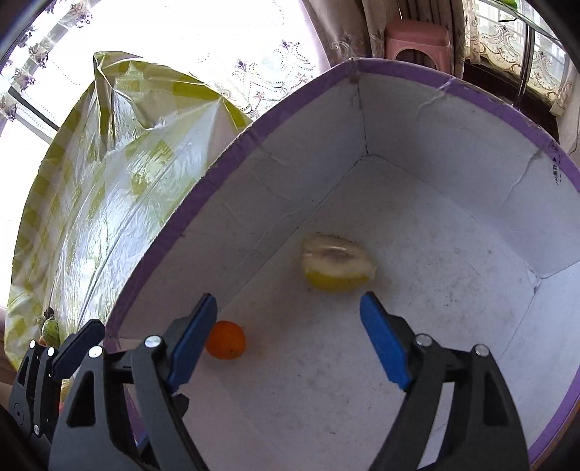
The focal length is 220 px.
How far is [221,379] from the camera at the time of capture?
18.9cm

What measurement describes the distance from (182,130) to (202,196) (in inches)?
3.70

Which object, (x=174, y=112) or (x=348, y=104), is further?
(x=174, y=112)

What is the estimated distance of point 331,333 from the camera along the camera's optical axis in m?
0.173

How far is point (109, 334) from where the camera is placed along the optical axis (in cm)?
11.8

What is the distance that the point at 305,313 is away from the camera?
18.7cm

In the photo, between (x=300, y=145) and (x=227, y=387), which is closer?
(x=300, y=145)

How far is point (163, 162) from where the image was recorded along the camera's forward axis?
16.6cm

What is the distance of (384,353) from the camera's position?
0.075m

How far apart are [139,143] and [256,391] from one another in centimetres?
31.6

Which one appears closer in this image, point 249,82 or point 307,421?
point 307,421

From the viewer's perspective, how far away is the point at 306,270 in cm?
17.3

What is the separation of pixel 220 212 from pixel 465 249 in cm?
20.3

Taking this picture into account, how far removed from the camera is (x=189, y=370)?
6.9cm

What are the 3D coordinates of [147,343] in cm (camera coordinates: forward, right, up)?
(6.4, -5.3, -3.9)

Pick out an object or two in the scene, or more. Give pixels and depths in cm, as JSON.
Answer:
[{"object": "white box", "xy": [453, 290], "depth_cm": 14.5}]

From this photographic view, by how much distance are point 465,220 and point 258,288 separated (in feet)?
0.688

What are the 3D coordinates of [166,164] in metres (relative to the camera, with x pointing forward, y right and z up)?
(0.162, -0.104, 0.063)
